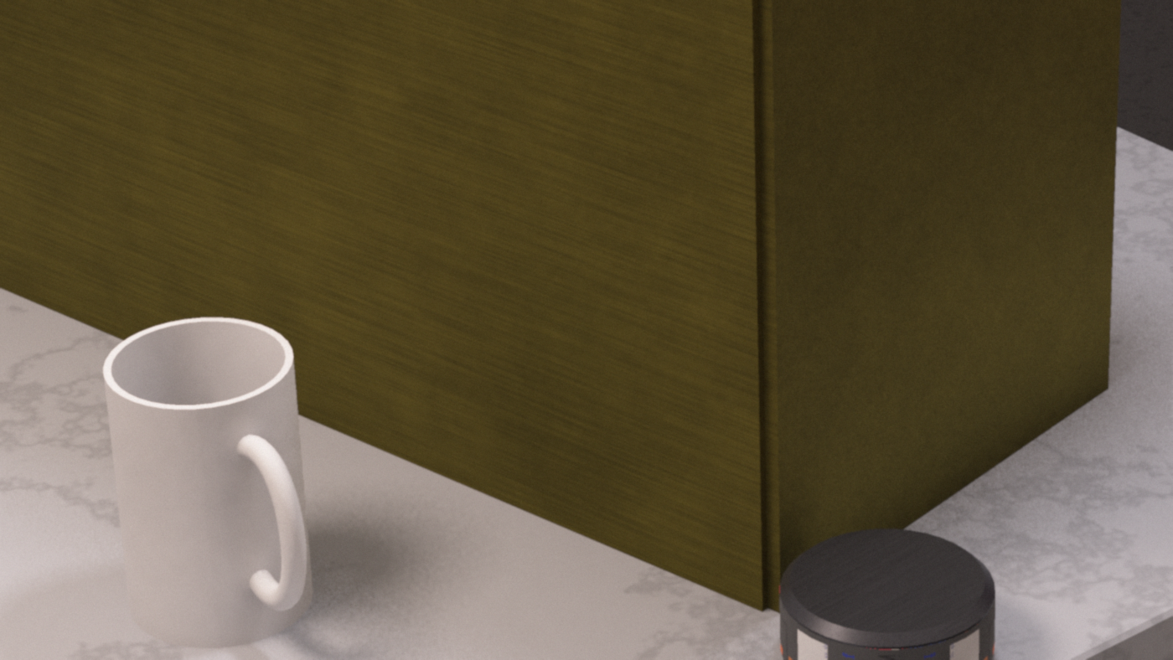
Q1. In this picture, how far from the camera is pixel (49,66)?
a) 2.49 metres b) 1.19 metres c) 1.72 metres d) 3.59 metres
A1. c

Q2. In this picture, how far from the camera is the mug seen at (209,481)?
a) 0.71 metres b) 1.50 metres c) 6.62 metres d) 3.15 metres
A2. b

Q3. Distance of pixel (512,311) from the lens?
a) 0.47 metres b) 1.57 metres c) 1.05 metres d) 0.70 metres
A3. b

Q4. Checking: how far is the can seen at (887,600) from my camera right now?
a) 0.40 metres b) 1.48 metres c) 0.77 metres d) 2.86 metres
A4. b

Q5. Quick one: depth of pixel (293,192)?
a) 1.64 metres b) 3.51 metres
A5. a

